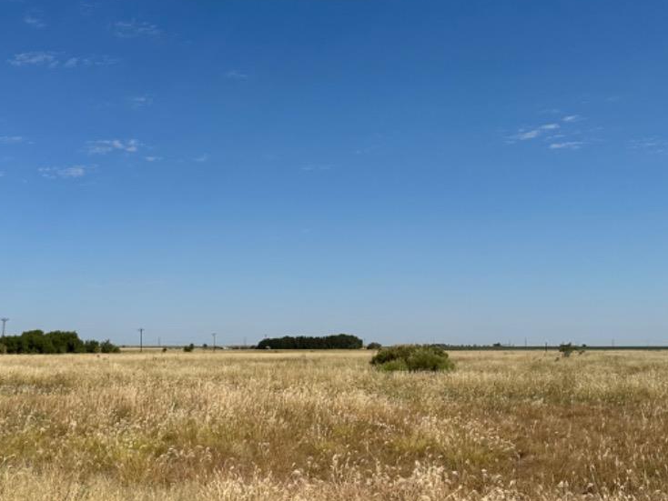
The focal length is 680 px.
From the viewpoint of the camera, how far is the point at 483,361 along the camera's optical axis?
61434 millimetres

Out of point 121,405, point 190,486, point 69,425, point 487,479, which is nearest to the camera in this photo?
point 190,486

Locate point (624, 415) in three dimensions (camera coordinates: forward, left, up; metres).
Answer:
(17.48, -6.75, -4.10)

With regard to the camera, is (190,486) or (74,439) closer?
(190,486)

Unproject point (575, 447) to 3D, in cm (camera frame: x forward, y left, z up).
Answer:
(1338, -439, -378)

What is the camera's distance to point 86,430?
1273 cm

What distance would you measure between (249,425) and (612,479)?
675 centimetres

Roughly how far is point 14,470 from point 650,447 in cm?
1106

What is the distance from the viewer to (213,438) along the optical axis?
12742mm

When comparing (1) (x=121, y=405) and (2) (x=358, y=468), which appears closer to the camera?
(2) (x=358, y=468)

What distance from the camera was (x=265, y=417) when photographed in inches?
583

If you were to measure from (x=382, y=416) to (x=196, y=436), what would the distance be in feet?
15.9

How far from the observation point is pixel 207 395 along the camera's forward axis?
17697 millimetres

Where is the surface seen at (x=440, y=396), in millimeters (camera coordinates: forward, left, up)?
(22268, -3259, -4793)

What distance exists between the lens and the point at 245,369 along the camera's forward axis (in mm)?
38986

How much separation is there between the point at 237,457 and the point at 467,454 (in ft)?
13.7

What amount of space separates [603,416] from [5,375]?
23251 millimetres

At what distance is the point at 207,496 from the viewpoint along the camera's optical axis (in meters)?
7.32

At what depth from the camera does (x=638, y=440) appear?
13965mm

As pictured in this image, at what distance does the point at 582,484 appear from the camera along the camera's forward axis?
1046 centimetres

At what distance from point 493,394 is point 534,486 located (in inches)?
561

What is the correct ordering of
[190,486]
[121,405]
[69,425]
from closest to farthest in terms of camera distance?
[190,486], [69,425], [121,405]

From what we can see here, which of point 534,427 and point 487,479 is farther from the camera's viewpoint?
point 534,427
